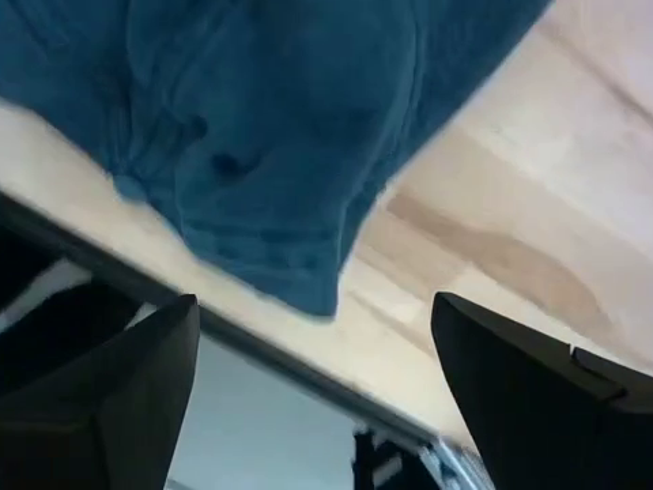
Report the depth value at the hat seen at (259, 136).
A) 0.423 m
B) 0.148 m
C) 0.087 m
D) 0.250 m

B) 0.148 m

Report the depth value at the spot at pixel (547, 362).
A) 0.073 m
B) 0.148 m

A) 0.073 m

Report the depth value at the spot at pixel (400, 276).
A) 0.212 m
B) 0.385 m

A) 0.212 m

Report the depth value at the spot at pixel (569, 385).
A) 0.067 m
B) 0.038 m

A) 0.067 m

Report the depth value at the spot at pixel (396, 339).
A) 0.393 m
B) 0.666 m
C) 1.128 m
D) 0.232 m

D) 0.232 m

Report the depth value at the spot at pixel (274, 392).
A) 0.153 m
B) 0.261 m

B) 0.261 m

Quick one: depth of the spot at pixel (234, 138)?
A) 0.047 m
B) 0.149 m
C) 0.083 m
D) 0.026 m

B) 0.149 m

